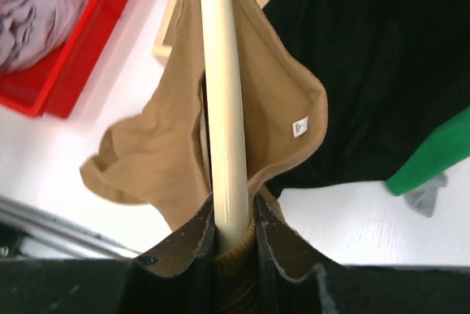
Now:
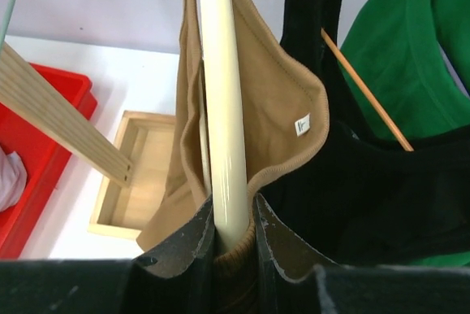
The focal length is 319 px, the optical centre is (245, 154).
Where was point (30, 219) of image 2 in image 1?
[93, 43]
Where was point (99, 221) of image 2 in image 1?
[164, 43]
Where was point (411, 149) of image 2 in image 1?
out of view
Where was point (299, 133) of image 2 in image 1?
moved
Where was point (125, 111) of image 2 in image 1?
out of view
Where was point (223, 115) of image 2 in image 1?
moved
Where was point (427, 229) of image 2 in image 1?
out of view
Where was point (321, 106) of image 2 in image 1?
moved
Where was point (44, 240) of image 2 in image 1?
[108, 71]
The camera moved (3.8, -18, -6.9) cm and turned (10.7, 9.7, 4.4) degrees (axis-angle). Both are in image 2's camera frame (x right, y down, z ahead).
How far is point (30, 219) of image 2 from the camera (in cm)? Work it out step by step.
In image 1: (93, 43)
Lens distortion: small
With the camera's turn undone = (93, 43) rotated by (-10.7, -9.7, -4.4) degrees = (23, 113)
Parallax in y = 113 - 219 = -106 px
Pixels from centre = 113 - 154 = -41 px
Depth = (focal length * move down - pixels from centre * move ahead) / parallax = (319 * (-18) - (-41) * (-6.9)) / (-106) = (-5742 - 282.9) / (-106) = -6024.9 / (-106) = 56.8 cm
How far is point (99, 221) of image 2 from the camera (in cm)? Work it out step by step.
In image 1: (164, 43)
Lens distortion: small
With the camera's turn undone = (164, 43) rotated by (-10.7, -9.7, -4.4) degrees = (102, 110)
Parallax in y = 110 - 221 = -111 px
Pixels from centre = 110 - 154 = -44 px
Depth = (focal length * move down - pixels from centre * move ahead) / parallax = (319 * (-18) - (-44) * (-6.9)) / (-111) = (-5742 - 303.6) / (-111) = -6045.6 / (-111) = 54.5 cm
